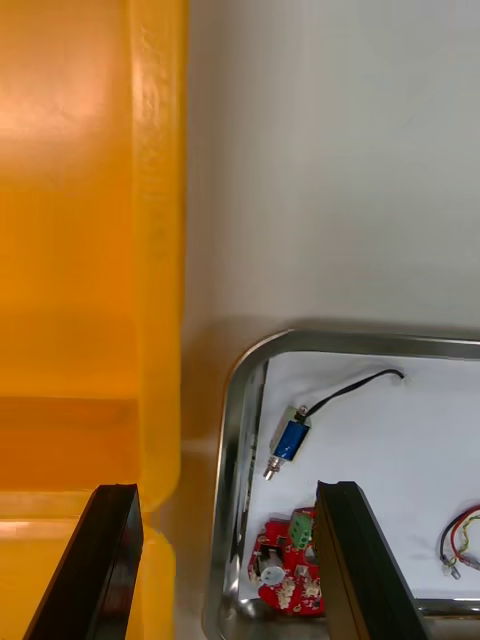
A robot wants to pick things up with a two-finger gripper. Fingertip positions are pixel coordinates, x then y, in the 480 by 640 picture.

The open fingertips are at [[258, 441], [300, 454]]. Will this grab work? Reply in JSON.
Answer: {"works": true}

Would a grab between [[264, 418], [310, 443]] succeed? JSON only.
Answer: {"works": true}

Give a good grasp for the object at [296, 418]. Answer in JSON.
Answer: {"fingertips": [[266, 410], [318, 436]]}

